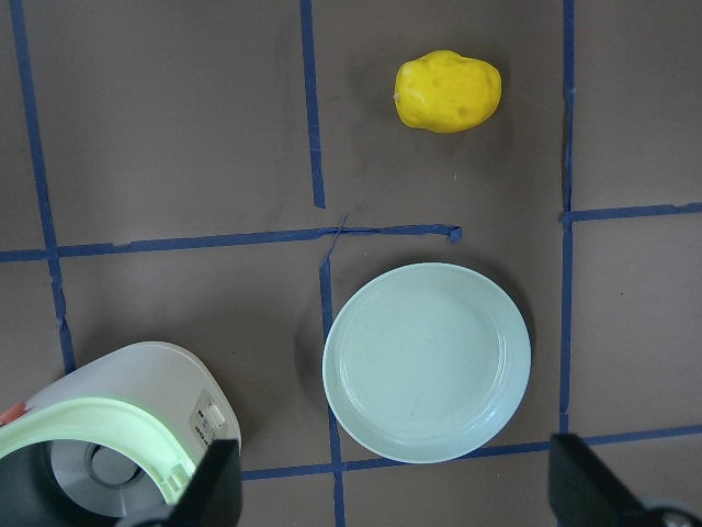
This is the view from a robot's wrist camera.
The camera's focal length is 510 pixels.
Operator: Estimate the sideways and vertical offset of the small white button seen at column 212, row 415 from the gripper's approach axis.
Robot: 12.7 centimetres left / 8.7 centimetres down.
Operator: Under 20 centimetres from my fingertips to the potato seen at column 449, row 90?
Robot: No.
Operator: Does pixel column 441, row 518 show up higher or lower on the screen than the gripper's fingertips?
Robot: Lower.
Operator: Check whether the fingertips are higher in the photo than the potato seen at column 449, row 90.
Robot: No.
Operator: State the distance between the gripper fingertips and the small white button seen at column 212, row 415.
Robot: ~28.8 centimetres.
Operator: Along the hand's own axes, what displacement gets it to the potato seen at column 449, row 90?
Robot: 6.5 centimetres right / 17.5 centimetres up / 26.8 centimetres forward.
